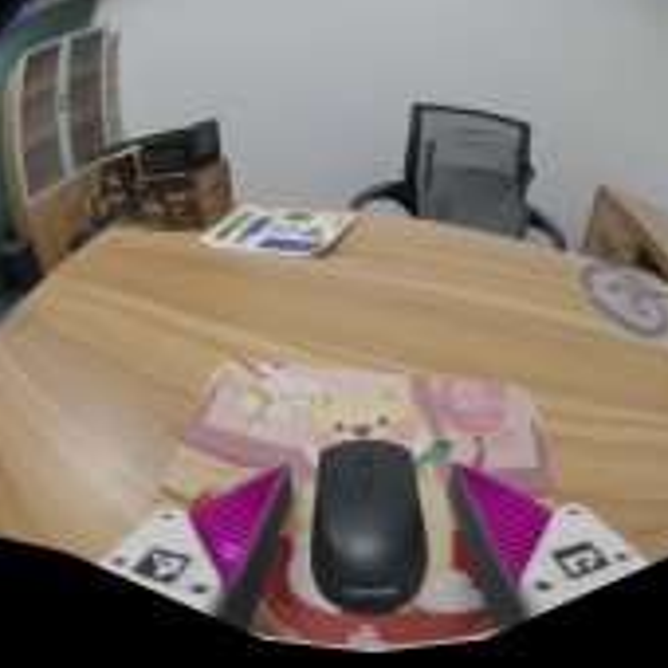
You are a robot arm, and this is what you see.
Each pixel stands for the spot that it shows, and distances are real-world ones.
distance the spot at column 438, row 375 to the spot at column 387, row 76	149.7 cm
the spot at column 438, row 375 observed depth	26.7 cm
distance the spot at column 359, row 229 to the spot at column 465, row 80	121.8 cm
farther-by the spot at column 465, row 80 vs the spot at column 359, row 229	60.8 cm
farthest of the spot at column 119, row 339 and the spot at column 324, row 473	the spot at column 119, row 339
